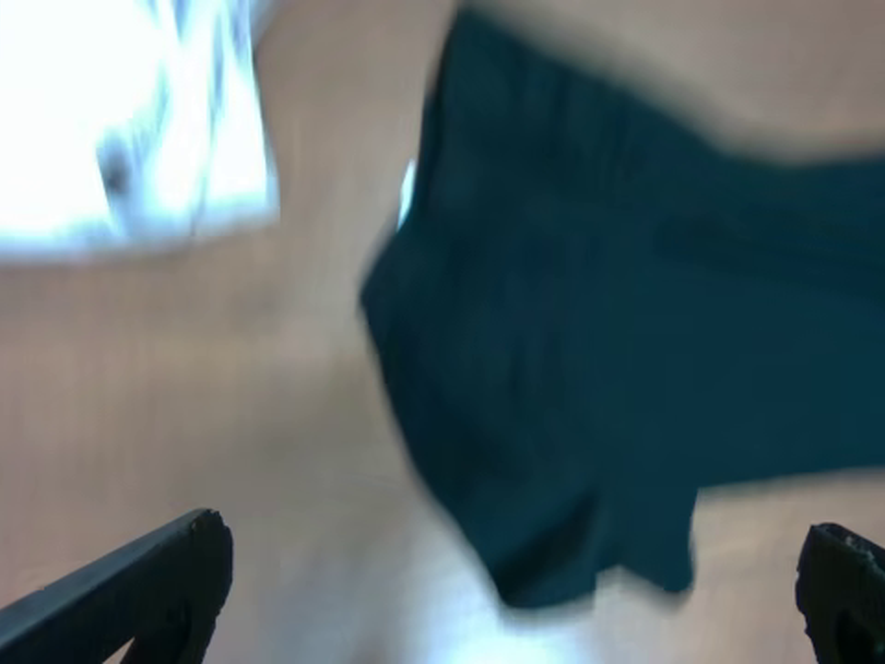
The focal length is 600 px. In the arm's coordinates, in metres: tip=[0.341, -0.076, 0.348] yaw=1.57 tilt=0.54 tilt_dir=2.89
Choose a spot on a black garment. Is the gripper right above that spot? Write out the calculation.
Black garment: pixel (677, 316)
Where the gripper would land: (446, 408)
Offset right in the image ≈ 0.180 m
Offset up in the image ≈ 0.073 m
Image right, in the arm's axes = (cos(yaw), sin(yaw)) = (cos(1.57), sin(1.57)) = (0.001, 1.000)
Image up, in the arm's axes = (-sin(yaw), cos(yaw)) = (-1.000, 0.001)
Move = offset right × image right + offset up × image up = 0.180 × (0.001, 1.000) + 0.073 × (-1.000, 0.001) = (-0.073, 0.180) m
New position = tip + move = (0.341, -0.076) + (-0.073, 0.180) = (0.268, 0.104) m
Distance to move = √((-0.073)² + 0.180²) = 0.194 m
Lined up (within 0.02 m)? 0.194 ≥ 0.02, so no
